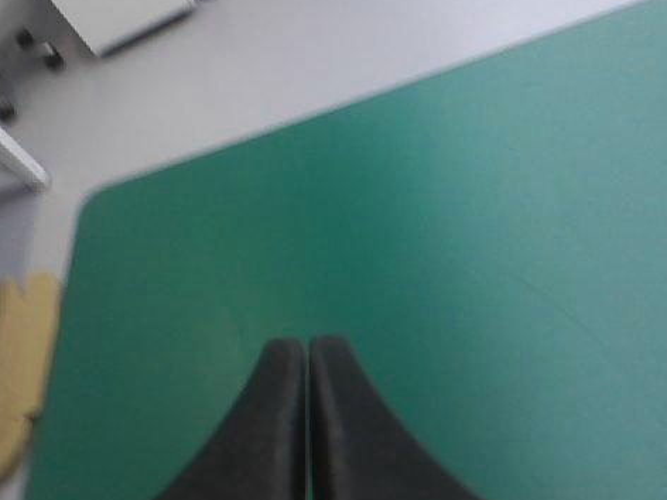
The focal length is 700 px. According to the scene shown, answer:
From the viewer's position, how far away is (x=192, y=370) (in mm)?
551

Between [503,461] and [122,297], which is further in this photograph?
[122,297]

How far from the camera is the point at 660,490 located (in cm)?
41.1

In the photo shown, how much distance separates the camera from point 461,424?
46.4cm

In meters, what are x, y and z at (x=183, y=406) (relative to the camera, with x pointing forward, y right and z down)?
(0.537, -0.115, 0.119)

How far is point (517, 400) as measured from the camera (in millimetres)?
461

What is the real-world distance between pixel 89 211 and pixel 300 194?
23.0 centimetres

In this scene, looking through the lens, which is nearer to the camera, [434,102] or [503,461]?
[503,461]

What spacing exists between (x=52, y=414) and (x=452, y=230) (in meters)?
0.354

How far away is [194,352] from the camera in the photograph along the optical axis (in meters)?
0.560

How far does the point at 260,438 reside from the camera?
0.085 m

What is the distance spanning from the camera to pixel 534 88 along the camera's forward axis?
0.601m

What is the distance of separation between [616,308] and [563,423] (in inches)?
3.39

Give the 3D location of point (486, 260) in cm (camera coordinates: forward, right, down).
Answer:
(52.3, 11.3, 0.7)

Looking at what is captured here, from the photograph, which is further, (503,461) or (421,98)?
(421,98)

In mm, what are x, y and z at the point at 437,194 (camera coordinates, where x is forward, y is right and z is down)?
(571, 84, -46)

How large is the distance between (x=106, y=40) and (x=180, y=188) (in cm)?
145.4

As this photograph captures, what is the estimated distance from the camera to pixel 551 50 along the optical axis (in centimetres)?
62.0

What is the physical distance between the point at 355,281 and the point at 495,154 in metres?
0.157

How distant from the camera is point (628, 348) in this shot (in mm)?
459

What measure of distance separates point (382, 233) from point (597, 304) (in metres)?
0.167
